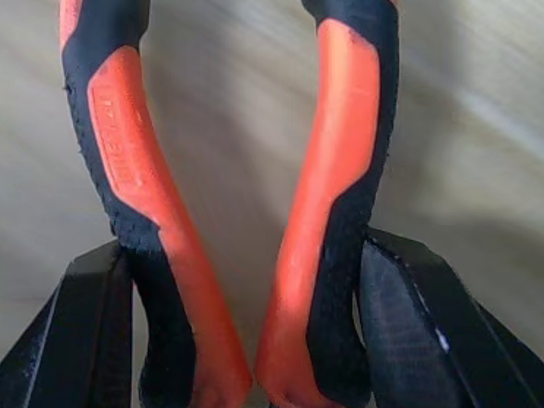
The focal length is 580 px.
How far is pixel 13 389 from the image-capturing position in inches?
2.52

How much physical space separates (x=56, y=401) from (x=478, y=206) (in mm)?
91

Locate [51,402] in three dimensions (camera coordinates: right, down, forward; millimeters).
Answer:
(-24, 22, 61)

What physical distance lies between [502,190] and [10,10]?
0.361 feet

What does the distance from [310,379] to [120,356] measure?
1.13 inches

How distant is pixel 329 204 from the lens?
0.292 ft

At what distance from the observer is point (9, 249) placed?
111mm

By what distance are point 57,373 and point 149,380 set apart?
24 mm

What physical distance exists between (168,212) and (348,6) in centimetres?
4.4

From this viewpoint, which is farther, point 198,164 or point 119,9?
point 198,164

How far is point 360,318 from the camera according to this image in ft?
0.311

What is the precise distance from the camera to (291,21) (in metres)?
0.124

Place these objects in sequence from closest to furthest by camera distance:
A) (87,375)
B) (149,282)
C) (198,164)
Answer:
(87,375) → (149,282) → (198,164)

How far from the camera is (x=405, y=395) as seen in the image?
0.079 m

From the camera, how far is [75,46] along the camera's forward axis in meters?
0.091

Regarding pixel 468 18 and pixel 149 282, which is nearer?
pixel 149 282

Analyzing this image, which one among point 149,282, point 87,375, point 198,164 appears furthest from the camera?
point 198,164

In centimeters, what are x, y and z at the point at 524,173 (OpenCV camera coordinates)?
(5.0, -0.6, 12.4)

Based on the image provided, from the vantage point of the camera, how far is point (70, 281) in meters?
0.076

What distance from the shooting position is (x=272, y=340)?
3.51 inches

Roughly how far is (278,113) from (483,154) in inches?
1.66

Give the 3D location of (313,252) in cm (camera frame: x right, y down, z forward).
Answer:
(0.6, 0.7, 8.8)
